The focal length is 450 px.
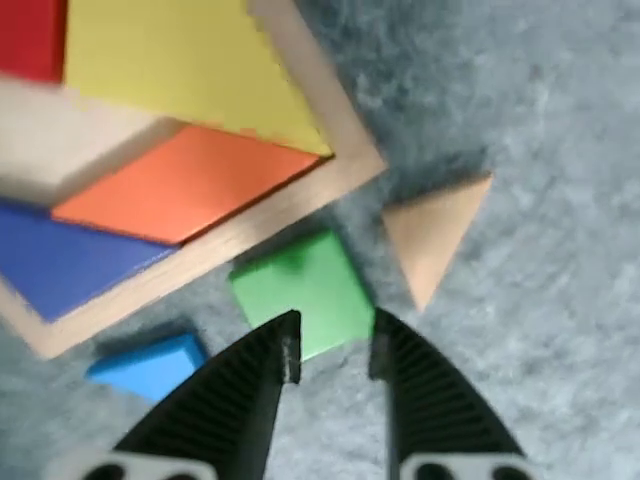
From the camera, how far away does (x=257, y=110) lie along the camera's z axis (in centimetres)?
11.8

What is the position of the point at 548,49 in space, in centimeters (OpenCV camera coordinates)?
(6.1, -5.4, 12.7)

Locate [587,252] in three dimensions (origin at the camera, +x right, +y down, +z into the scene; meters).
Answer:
(0.083, 0.004, 0.147)

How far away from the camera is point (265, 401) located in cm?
9.8

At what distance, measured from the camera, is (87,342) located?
14.8 cm

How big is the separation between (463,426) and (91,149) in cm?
11.8

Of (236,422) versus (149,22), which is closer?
(236,422)

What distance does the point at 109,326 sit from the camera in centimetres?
14.7

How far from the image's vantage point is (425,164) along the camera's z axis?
13.5cm

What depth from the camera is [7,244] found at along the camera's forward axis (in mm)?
126

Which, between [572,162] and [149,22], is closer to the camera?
[149,22]

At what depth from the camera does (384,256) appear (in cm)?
14.4

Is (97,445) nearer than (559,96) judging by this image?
No

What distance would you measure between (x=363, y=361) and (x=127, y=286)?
0.080 meters

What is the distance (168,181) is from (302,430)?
0.327 feet

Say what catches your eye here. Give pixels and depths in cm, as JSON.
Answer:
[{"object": "tan triangle", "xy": [435, 230], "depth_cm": 13.2}, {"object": "small blue triangle", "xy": [151, 365], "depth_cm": 14.2}, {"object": "green square", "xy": [305, 285], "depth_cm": 13.6}]

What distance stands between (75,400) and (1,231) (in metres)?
0.064

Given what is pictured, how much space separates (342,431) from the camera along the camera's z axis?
164 mm
